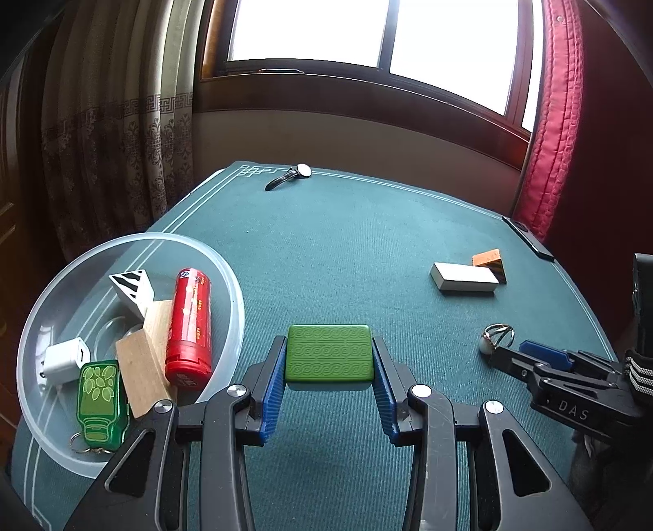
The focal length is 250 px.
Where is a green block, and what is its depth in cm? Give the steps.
Pixel: (320, 353)
Edge pixels: (286, 353), (372, 353)
Size in the image = 372 - 286 = 86 px
True size ≈ 3.8 cm
Depth = focal length · true size / size in the image = 250 · 3.8 / 86 = 11.0 cm
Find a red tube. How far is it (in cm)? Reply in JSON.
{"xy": [189, 334], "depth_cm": 13.5}
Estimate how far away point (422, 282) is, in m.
0.260
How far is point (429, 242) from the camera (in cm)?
33.0
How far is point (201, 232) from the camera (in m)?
0.281
